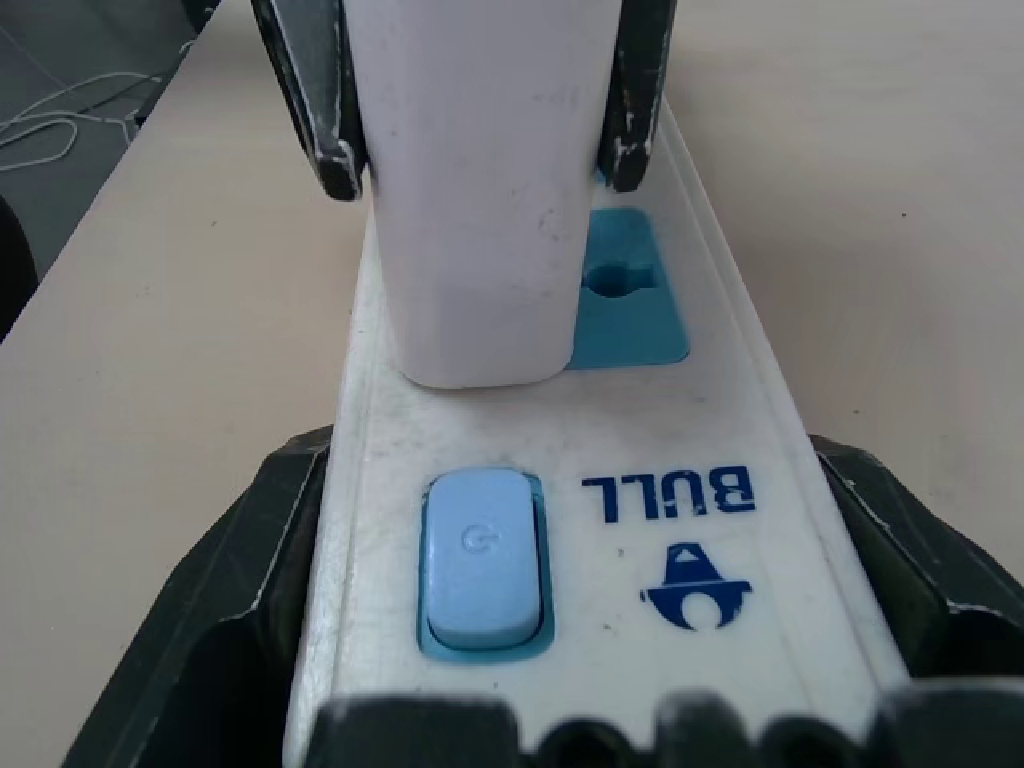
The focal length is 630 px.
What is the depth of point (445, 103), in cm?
6.1
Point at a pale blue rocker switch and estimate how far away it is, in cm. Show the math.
Position in the image: (477, 556)
Opposite edges: (482, 469), (482, 650)
Apparent size = 650 - 469 = 181 px
Physical size: about 1.9 cm
Distance from the camera = focal length * physical size / apparent size = 630 * 1.9 / 181 = 6.6 cm
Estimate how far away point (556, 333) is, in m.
0.08
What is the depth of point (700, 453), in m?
0.07
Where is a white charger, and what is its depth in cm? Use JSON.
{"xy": [474, 192], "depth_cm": 6.3}
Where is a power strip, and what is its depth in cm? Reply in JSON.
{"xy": [642, 431], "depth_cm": 7.6}
